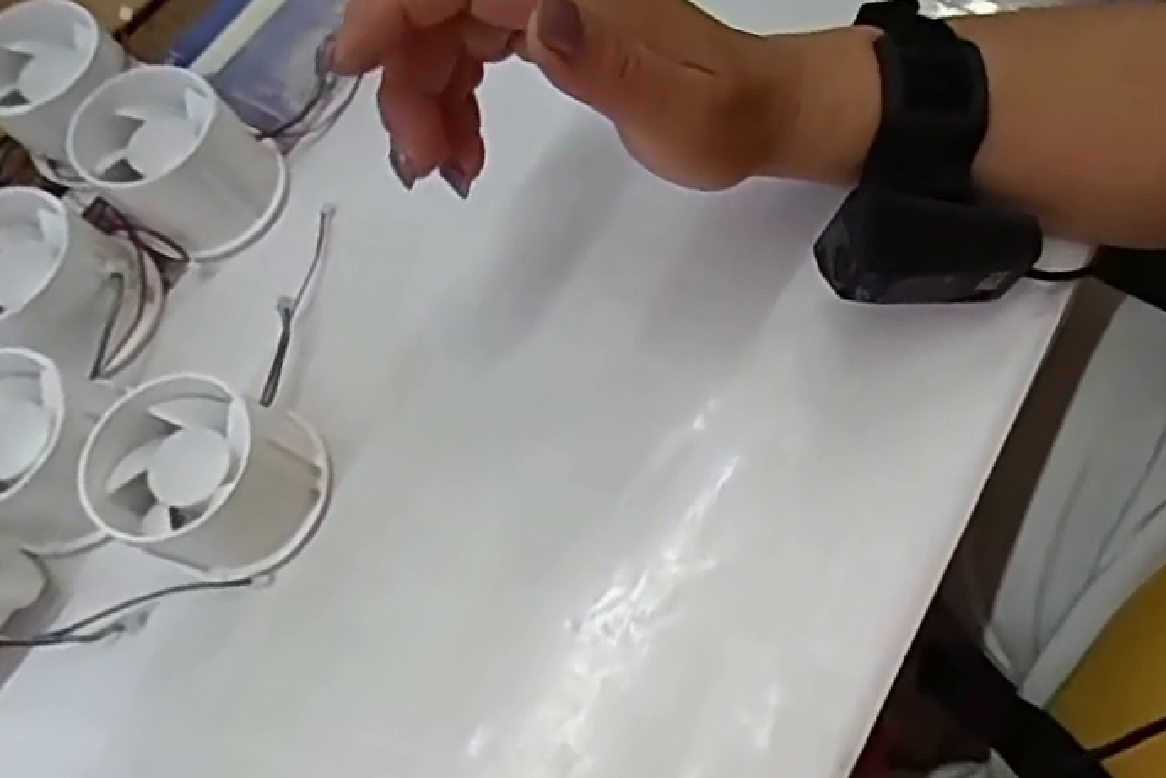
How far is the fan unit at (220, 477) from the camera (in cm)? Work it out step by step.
Edge pixels: (91, 431), (319, 522)
Actual size ≈ 7.8 cm
Size in the image = √((319 - 91)² + (522 - 431)²) = 245 px
Focal length ≈ 990 px
Distance from the camera = focal length · actual size / size in the image = 990 · 7.8 / 245 = 31.5 cm
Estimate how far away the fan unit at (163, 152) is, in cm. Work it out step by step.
Edge pixels: (96, 89), (261, 235)
Actual size ≈ 8.2 cm
Size in the image = √((261 - 96)² + (235 - 89)²) = 220 px
Distance from the camera = focal length · actual size / size in the image = 990 · 8.2 / 220 = 36.9 cm
